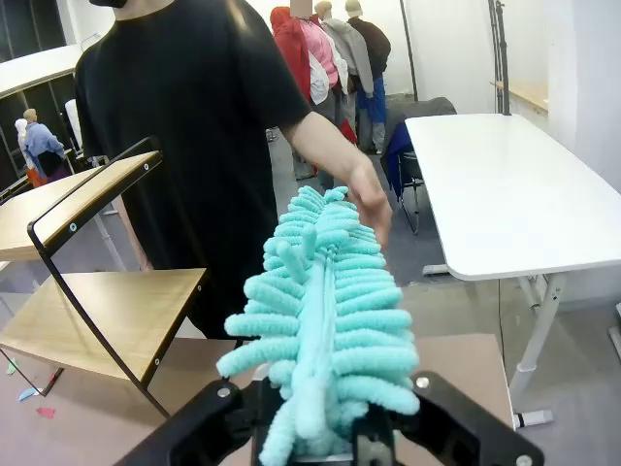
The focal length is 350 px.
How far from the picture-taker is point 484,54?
8.981 ft

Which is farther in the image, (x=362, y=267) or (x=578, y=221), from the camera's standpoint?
(x=578, y=221)

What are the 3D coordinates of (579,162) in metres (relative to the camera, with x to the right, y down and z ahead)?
(0.879, -0.264, 0.873)

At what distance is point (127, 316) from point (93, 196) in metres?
0.202

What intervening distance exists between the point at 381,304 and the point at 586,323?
5.910 ft

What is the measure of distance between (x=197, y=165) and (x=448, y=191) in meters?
0.625

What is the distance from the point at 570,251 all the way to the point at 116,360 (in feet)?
2.559

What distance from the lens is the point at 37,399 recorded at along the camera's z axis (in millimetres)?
497

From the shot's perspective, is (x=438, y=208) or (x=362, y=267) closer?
(x=362, y=267)

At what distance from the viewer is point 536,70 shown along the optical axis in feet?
8.086

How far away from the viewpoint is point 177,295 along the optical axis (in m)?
0.436

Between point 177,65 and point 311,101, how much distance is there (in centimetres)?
175.8

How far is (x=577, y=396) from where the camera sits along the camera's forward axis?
1020mm

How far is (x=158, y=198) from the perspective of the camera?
0.621 meters

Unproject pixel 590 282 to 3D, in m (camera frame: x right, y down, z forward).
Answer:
(1.388, 0.195, 1.322)

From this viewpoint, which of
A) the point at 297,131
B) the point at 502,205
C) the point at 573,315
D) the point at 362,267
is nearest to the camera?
the point at 362,267

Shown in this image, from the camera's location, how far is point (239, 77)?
0.559 m

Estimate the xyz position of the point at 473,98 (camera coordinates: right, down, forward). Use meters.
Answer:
(1.642, -1.453, 3.022)

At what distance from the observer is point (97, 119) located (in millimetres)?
555

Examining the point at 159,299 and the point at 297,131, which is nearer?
the point at 159,299

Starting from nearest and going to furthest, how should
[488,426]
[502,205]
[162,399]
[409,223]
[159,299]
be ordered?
[488,426] < [159,299] < [162,399] < [502,205] < [409,223]

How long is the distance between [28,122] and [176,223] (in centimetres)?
450.6

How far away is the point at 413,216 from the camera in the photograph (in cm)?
237.1
